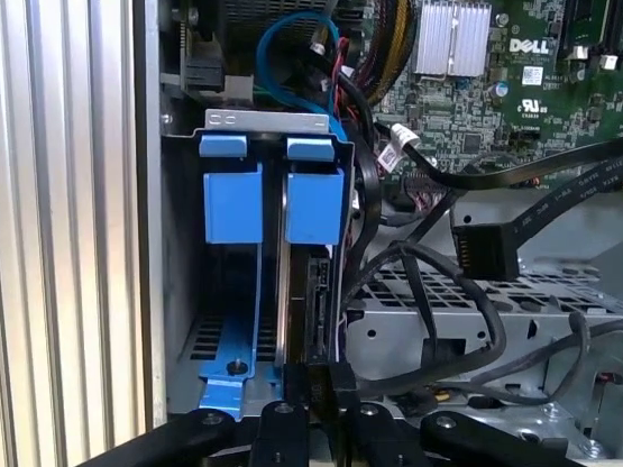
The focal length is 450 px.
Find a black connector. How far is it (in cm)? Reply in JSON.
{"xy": [487, 248], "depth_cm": 11.0}
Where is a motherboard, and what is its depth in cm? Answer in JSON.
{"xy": [552, 89], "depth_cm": 29.0}
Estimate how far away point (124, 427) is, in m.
0.348
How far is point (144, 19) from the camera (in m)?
0.136
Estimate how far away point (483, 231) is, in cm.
11.0
